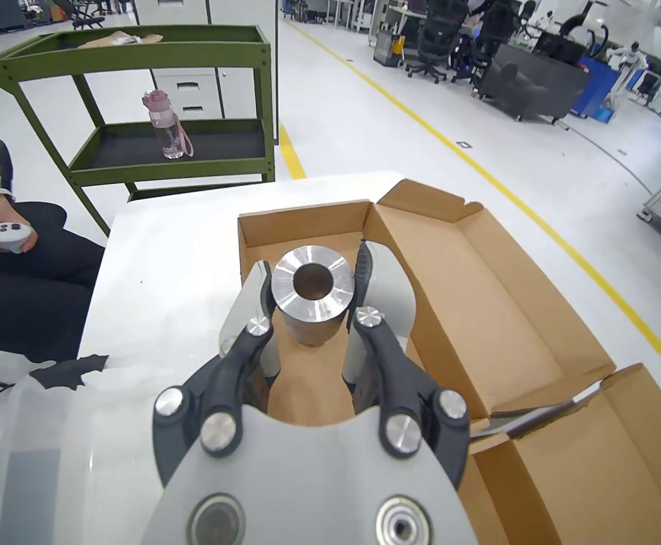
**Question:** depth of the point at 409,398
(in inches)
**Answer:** 2.6 in.

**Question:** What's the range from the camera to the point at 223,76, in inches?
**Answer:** 56.8 in.

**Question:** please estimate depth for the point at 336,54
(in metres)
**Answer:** 3.439 m.

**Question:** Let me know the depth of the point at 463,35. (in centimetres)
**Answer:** 294.8 cm.

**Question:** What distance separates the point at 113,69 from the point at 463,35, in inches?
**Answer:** 164.4 in.

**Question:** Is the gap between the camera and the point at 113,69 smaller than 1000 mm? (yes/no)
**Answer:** Yes.

